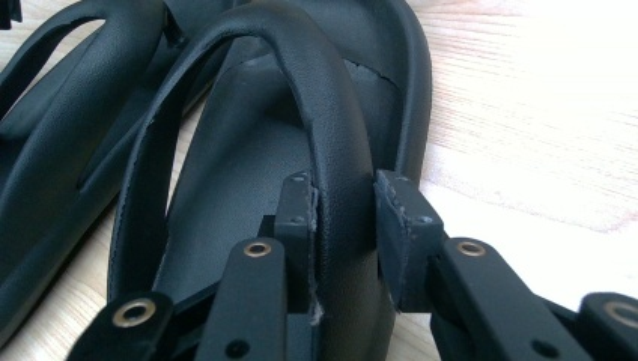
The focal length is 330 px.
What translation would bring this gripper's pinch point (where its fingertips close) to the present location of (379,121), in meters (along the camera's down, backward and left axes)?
(-0.035, -0.046, -0.021)

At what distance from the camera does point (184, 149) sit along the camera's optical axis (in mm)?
203

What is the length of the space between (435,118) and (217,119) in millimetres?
122

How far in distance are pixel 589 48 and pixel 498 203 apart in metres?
0.090

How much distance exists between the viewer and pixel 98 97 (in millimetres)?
150

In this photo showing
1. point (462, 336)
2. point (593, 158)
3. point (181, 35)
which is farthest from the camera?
point (181, 35)

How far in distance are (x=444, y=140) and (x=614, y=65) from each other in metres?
0.081

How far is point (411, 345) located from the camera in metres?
0.118

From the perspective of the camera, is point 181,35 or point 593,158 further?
point 181,35

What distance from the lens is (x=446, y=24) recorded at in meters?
0.179

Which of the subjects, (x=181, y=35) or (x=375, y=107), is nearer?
(x=375, y=107)

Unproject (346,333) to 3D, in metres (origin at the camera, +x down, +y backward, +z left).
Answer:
(0.042, -0.089, -0.008)

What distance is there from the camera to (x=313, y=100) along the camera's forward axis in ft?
0.322

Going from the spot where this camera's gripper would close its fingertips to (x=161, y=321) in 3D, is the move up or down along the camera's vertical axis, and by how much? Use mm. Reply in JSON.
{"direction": "down", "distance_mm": 17}

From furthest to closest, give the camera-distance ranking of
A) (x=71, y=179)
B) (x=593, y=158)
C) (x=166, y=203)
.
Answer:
(x=166, y=203) > (x=71, y=179) > (x=593, y=158)

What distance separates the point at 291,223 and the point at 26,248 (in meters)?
0.157

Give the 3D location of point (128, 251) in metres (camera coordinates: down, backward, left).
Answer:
(0.036, -0.164, 0.096)

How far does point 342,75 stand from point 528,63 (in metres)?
0.110

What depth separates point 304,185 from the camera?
0.306 feet

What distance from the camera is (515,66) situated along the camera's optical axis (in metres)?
0.158

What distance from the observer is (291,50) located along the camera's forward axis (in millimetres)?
109

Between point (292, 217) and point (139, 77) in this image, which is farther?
point (139, 77)

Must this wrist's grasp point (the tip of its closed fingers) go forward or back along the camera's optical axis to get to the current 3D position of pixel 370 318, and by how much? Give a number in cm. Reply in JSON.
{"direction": "back", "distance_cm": 1.8}

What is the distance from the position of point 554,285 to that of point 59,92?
8.56 inches

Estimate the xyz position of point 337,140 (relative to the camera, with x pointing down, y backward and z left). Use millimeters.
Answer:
(-11, -95, -6)

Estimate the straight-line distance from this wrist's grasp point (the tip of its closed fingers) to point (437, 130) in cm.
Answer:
7.1

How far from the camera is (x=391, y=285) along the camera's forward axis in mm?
80
